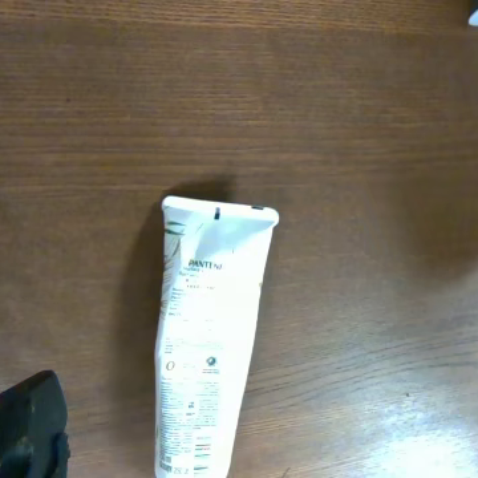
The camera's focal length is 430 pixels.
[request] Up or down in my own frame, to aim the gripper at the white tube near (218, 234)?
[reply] down
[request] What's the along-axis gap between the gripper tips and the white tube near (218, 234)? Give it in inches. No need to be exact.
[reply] 7
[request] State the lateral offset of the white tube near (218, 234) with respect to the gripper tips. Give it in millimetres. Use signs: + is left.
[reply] 37
